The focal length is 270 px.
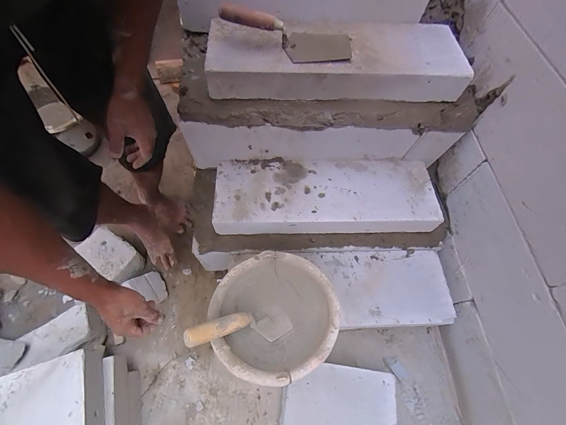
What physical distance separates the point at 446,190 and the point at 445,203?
1.52 inches

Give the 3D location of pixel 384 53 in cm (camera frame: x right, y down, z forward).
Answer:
(23.9, -37.5, 63.3)

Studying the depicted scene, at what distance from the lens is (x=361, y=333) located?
0.866 meters

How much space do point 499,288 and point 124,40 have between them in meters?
0.937

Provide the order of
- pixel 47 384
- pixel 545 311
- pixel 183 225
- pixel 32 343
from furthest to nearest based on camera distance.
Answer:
pixel 183 225 > pixel 32 343 > pixel 47 384 > pixel 545 311

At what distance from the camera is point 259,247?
0.763 metres

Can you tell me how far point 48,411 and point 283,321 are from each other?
0.517m

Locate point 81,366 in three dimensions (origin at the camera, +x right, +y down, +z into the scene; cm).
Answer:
(-44.9, 34.3, 59.9)

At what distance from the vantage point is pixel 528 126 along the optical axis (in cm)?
55.7

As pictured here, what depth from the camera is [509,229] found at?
1.988 feet

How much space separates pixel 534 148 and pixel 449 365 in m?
0.643

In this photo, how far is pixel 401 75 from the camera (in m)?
0.619

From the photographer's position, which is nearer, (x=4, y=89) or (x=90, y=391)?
(x=4, y=89)

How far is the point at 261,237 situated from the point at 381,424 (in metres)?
0.571

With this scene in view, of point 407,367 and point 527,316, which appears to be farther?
point 407,367

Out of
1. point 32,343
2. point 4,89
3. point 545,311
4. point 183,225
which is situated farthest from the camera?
point 183,225

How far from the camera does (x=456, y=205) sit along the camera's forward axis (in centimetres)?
78.3

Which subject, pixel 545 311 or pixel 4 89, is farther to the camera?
pixel 545 311

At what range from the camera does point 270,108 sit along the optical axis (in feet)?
2.106

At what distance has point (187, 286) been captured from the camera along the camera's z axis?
0.911m

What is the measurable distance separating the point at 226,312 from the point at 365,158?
0.571m

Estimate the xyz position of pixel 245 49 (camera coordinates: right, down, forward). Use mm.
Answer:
(-89, -383, 633)

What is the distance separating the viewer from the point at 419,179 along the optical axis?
0.782m
